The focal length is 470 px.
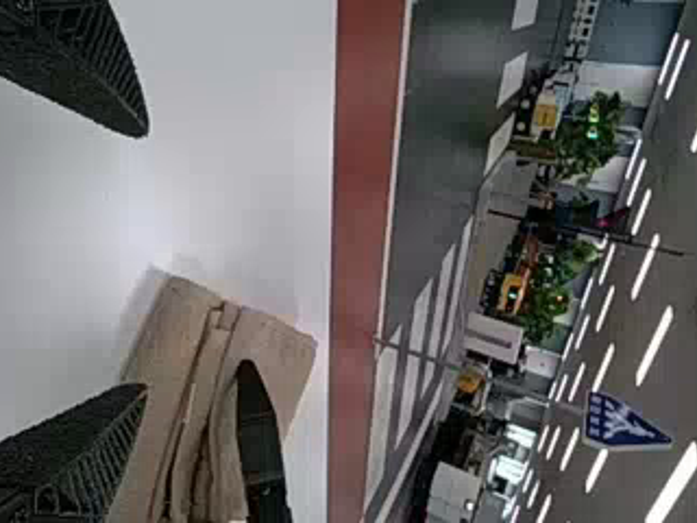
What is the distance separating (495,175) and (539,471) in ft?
23.360

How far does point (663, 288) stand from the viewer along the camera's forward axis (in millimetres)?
6579

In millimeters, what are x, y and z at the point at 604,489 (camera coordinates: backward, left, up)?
(-6451, -3479, -3101)

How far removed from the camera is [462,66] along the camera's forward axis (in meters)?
4.081

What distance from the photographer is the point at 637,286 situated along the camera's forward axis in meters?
7.817

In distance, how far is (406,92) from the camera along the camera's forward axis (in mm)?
3032

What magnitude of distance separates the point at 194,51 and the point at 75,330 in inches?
7.29

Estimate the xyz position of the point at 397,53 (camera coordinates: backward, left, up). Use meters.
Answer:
(-2.742, -0.283, 1.213)

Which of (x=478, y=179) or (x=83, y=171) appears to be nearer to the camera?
(x=83, y=171)

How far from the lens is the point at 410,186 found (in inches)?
140.21

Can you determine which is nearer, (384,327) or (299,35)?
(299,35)

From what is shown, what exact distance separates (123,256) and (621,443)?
3.281 meters

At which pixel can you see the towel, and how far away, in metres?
(162, 336), 0.323 metres

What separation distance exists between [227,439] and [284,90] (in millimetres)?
286

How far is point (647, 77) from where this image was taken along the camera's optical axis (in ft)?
34.479

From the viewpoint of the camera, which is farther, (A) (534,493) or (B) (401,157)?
(A) (534,493)

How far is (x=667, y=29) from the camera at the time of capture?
1022.2cm

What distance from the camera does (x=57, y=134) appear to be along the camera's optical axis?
228 mm
